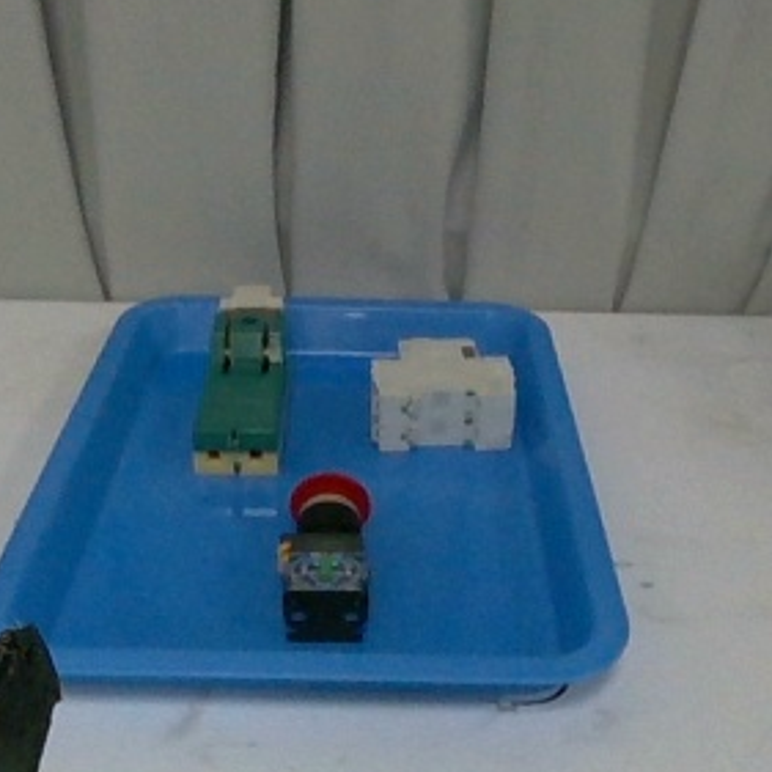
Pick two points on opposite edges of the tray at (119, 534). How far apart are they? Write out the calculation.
Actual size: about 26.1 cm
Edges: (36, 484), (596, 504)
Size in the image = sqrt((596 - 36)^2 + (504 - 484)^2) = 560 px
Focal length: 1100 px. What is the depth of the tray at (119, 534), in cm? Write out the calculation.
Depth = focal length * actual size / size in the image = 1100 * 26.1 / 560 = 51.3 cm
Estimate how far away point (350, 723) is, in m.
0.432
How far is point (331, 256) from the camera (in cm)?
72.4
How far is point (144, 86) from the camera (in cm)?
65.5
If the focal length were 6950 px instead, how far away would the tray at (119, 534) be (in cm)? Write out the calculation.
Depth = focal length * actual size / size in the image = 6950 * 26.1 / 560 = 323.9 cm
